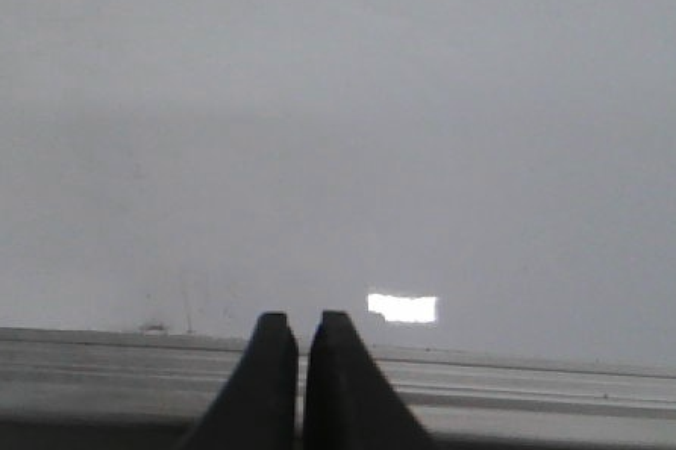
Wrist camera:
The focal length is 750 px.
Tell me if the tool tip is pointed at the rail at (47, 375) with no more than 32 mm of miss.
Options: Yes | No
No

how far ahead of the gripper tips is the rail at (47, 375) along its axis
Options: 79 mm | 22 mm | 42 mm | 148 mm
42 mm

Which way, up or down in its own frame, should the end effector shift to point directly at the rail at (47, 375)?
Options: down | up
down

